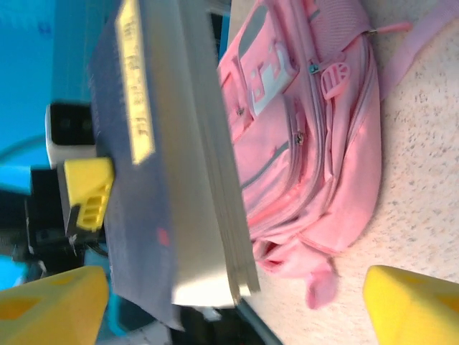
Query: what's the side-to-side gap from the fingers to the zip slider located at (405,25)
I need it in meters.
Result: Right 0.174 meters.
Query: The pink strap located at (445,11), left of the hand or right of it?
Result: Right.
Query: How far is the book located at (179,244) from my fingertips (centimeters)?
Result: 4.4 centimeters.
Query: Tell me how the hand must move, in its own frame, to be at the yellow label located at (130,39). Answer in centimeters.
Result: Left 5.7 centimeters, up 7.1 centimeters, forward 10.3 centimeters.
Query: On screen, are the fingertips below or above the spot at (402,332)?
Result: Above.
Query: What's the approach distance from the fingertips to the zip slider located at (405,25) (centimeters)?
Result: 25.1 centimeters.
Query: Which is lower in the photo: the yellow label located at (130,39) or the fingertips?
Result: The fingertips.
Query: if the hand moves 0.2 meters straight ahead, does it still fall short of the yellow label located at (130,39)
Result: No.
